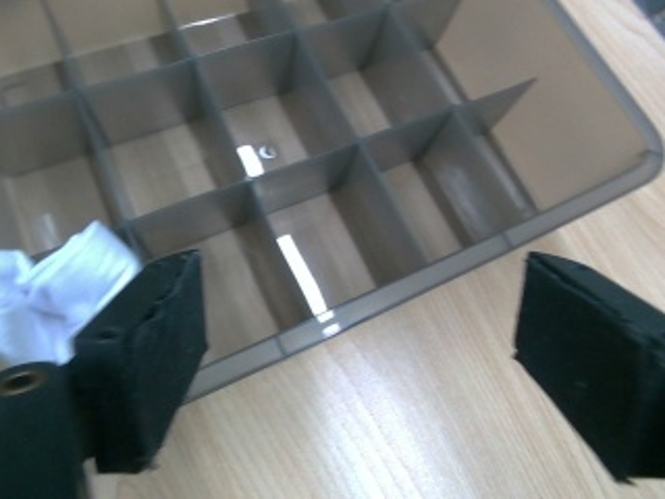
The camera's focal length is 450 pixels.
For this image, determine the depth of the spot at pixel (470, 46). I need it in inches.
11.7 inches
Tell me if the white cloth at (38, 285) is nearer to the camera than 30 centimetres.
Yes
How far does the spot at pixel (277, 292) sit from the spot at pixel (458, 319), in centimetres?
10.4 centimetres
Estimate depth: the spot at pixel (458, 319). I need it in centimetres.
25.9 centimetres
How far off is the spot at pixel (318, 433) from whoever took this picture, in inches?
9.0 inches
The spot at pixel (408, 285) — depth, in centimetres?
17.4 centimetres
